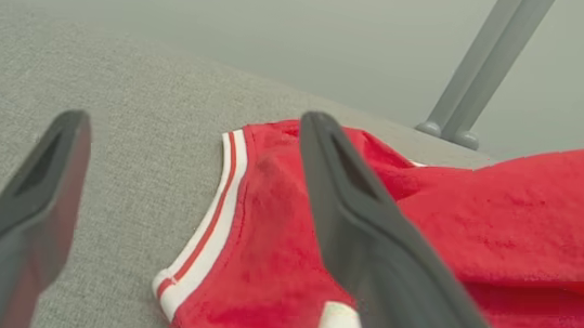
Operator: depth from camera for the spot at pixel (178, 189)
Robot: 298 mm.
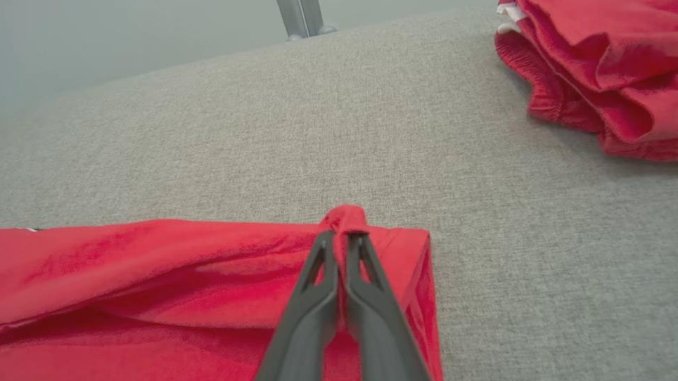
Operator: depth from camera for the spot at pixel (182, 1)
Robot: 601 mm.
